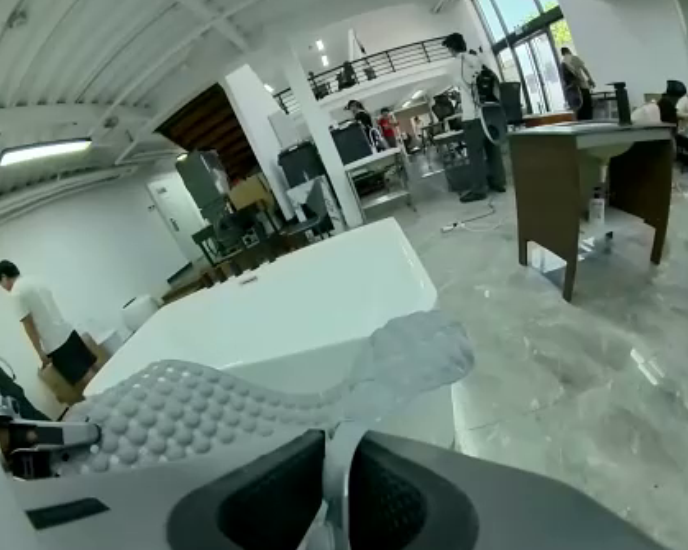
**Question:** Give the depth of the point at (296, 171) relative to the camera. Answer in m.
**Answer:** About 3.416 m.

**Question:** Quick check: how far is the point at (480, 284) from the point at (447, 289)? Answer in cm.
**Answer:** That's roughly 19.6 cm.

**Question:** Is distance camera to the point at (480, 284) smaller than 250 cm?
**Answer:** Yes

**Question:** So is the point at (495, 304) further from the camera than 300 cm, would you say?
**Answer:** No

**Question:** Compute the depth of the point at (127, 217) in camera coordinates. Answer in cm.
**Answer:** Somewhere near 347.3 cm.

